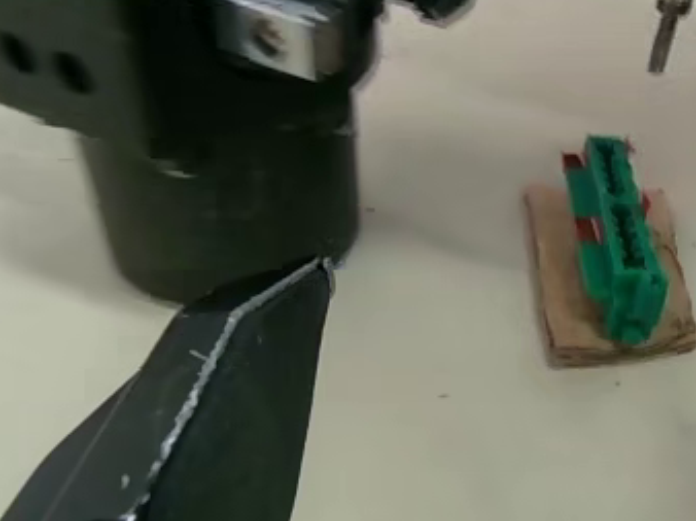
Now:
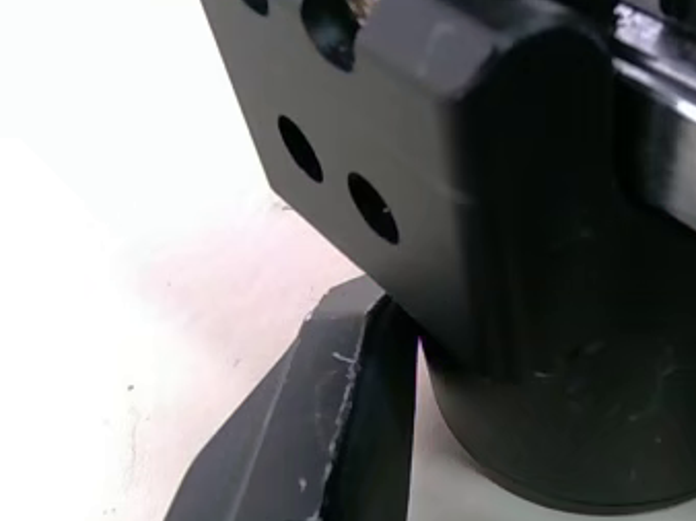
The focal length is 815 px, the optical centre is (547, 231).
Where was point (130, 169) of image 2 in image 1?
out of view
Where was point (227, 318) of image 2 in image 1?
out of view
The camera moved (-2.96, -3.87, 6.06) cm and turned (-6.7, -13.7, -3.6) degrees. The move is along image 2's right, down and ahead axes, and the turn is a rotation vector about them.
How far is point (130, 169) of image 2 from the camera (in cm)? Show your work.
Match in image 1: out of view, so can't triangulate
Depth by eye ≈ 13.0 cm
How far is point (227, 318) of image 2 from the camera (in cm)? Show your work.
Match in image 1: out of view, so can't triangulate
Depth by eye ≈ 10.9 cm
